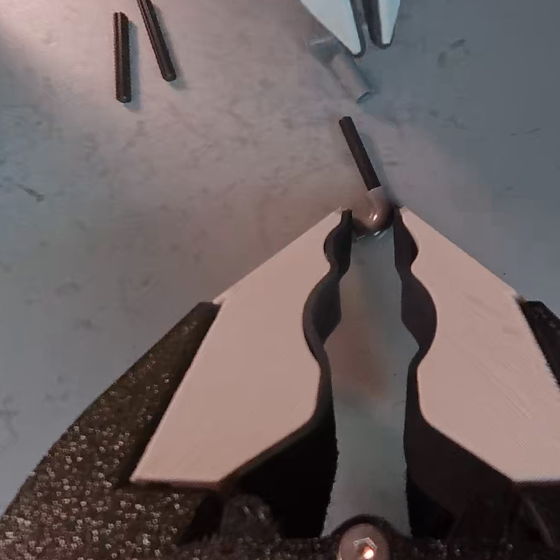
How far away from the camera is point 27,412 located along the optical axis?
0.568 feet

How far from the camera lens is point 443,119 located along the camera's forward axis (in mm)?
148

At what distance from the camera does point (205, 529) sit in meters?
0.065

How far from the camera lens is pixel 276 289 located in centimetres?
10.2

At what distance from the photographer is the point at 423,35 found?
151 millimetres

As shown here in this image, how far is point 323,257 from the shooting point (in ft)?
0.359

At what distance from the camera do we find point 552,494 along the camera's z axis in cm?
5.6

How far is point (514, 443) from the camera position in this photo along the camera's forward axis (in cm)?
6.3
